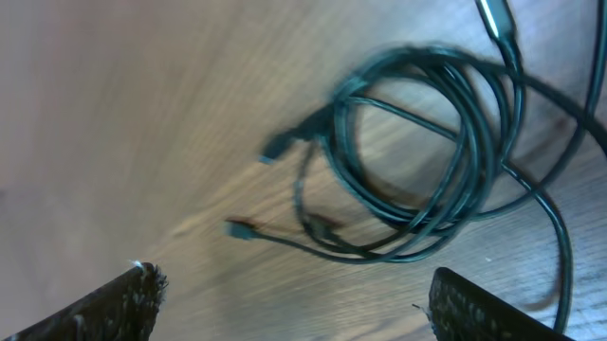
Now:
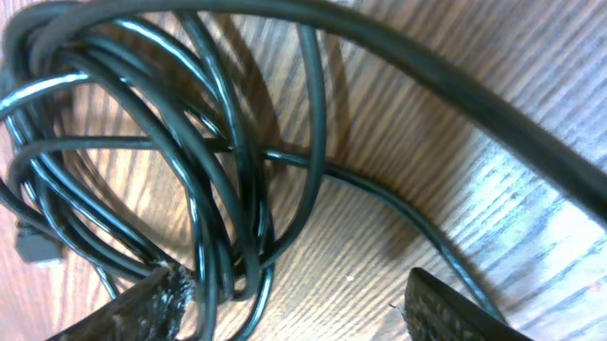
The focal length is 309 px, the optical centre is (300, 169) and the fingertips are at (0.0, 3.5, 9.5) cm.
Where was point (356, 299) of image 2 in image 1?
[480, 276]
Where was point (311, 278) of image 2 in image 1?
[459, 250]
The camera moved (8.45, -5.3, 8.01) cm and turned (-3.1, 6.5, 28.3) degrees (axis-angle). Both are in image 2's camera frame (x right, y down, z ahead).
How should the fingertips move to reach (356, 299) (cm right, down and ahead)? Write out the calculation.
In image 1: (480, 276)
Lens distortion: small
With the camera's turn undone = (480, 276) rotated by (3.1, -6.5, -28.3) degrees = (458, 170)
Shift in y = 170 - 299 = -129 px
Pixels from centre = 170 - 169 = 1 px
Depth = (focal length · move down - pixels from centre · move ahead) / shift = (309 · (-5.3) - 1 · 8.01) / (-129) = (-1637.7 - 8.01) / (-129) = -1645.71 / (-129) = 12.8 cm
Right of the camera = (x - centre x) · depth / focal length = (356 - 300) · 12.8 / 309 = 2.3 cm
Down from the camera = (y - centre y) · depth / focal length = (299 - 169) · 12.8 / 309 = 5.4 cm
Offset = (right, down, depth) - fingertips = (2.3, 5.4, 12.8) - (0.0, 3.5, 9.5) = (2.3, 1.9, 3.3) cm
If I closed now, would that point be between the fingertips? no
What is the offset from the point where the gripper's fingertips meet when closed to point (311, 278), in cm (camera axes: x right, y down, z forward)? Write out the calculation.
In image 1: (459, 250)
Lens distortion: small
With the camera's turn undone = (459, 250) rotated by (3.1, -6.5, -28.3) degrees = (431, 158)
Shift in x = 431 - 311 = 120 px
Pixels from centre = 431 - 300 = 131 px
Depth = (focal length · move right - pixels from centre · move ahead) / shift = (309 · 8.45 - 131 · 8.01) / 120 = (2611.05 - 1049.31) / 120 = 1561.74 / 120 = 13.0 cm
Right of the camera = (x - centre x) · depth / focal length = (311 - 300) · 13.0 / 309 = 0.5 cm
Down from the camera = (y - centre y) · depth / focal length = (278 - 169) · 13.0 / 309 = 4.6 cm
Offset = (right, down, depth) - fingertips = (0.5, 4.6, 13.0) - (0.0, 3.5, 9.5) = (0.5, 1.1, 3.5) cm
If I closed now, would that point be between the fingertips? no
